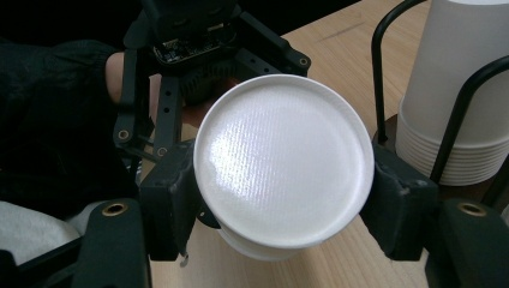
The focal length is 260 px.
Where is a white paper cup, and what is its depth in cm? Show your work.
Pixel: (285, 161)
Edge pixels: (246, 82), (321, 242)
Apparent size = sqrt((321 - 246)^2 + (242 - 82)^2) = 177 px
Real size: about 5.3 cm
Depth = focal length * real size / apparent size = 260 * 5.3 / 177 = 7.8 cm
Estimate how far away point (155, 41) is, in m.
0.149
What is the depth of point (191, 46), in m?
0.152
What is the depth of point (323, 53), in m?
0.400
